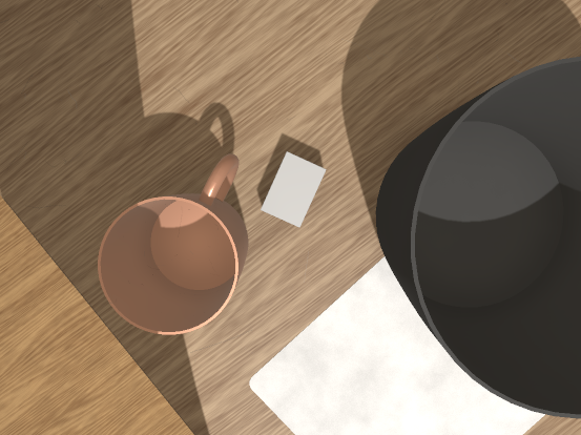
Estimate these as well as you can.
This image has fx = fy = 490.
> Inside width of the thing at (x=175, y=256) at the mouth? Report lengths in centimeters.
Approximately 9 cm
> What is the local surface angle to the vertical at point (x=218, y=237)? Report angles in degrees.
Approximately 90 deg
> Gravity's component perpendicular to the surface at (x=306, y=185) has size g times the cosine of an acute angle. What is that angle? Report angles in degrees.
Approximately 0 deg
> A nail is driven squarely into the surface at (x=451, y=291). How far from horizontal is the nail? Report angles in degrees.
Approximately 90 deg
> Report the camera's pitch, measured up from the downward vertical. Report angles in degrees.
Approximately 5 deg
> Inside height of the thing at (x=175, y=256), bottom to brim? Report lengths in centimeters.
Approximately 11 cm
